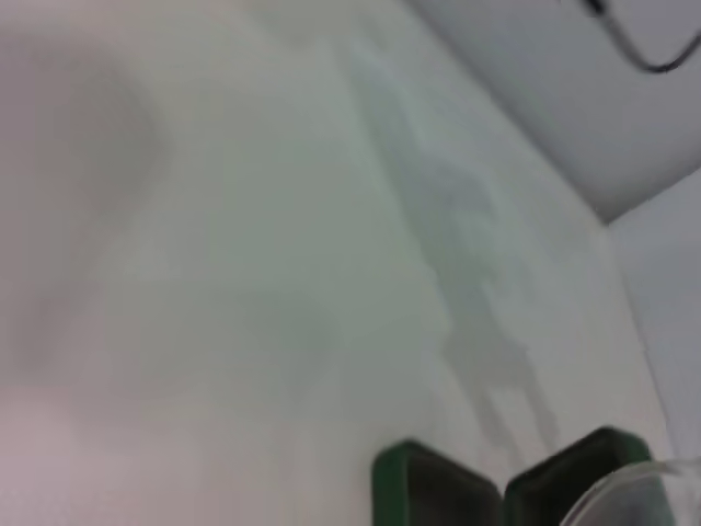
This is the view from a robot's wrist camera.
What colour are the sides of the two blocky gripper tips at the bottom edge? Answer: They are dark green.
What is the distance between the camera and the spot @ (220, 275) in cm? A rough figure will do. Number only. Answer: 22
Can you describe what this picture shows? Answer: A blurry, tilted view of a large pale surface with soft shadows, with two dark green gripper tips and part of a clear, rounded object at the bottom and a dark cable at the top right.
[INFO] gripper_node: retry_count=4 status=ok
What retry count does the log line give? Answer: The log line gives a retry count of 4.
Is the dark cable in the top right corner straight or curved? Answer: It is curved.
